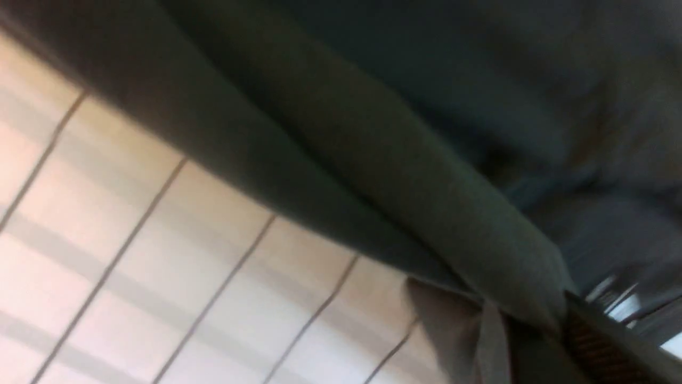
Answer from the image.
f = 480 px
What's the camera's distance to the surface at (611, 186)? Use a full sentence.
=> The distance from the camera to the surface at (611, 186) is 26.8cm.
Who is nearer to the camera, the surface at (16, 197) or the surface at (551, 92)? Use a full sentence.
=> Of the surface at (551, 92) and the surface at (16, 197), the one nearer the lens is the surface at (16, 197).
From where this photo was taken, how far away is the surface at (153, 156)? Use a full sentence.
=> The surface at (153, 156) appears at a camera distance of 21.5cm.
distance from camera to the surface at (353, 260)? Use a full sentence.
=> Relative to the camera, the surface at (353, 260) sits at a depth of 24.5cm.
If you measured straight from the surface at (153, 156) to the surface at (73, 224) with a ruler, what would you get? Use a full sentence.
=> The segment joining the surface at (153, 156) and the surface at (73, 224) has a length of 4.7cm.
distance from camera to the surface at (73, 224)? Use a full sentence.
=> Measured from the camera, the surface at (73, 224) is 21.6cm away.
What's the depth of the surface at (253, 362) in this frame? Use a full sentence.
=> The z-distance from the camera to the surface at (253, 362) is 24.8cm.
